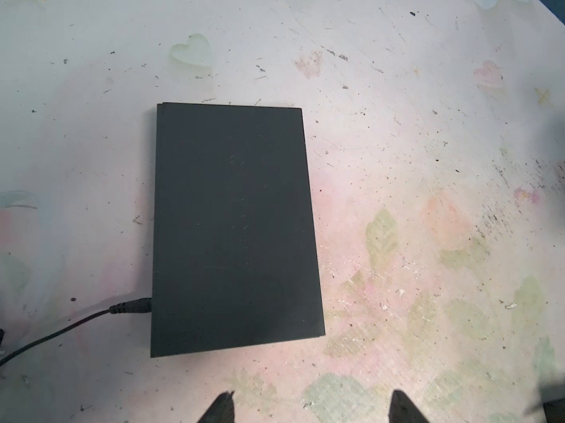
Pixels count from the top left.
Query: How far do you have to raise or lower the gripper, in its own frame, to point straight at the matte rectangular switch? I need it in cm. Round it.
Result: Up by 2 cm
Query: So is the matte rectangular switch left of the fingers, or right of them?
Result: Left
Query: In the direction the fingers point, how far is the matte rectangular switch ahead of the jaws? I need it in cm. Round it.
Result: 10 cm
